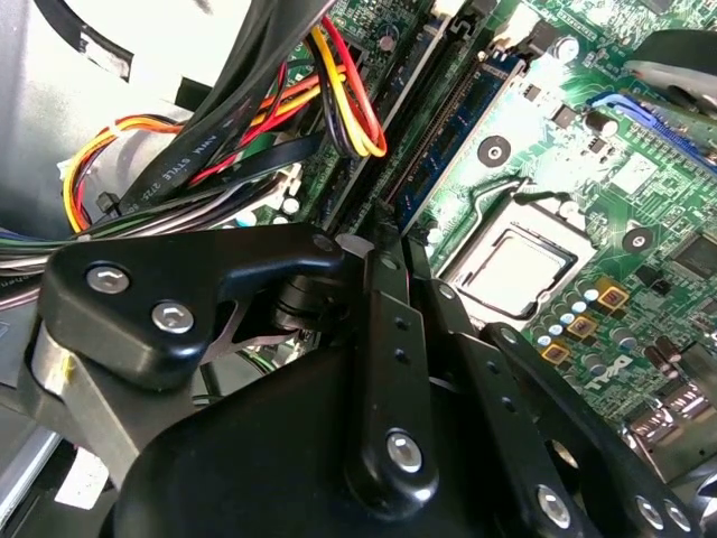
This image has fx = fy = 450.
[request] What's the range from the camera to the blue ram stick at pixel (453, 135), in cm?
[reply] around 14.6 cm
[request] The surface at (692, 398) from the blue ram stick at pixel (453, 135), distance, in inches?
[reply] around 7.4 in
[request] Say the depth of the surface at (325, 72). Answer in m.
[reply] around 0.091 m
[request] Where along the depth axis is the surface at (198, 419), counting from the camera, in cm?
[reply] around 6.2 cm
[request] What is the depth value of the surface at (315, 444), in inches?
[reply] around 2.6 in
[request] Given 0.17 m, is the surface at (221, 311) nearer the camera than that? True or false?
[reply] true
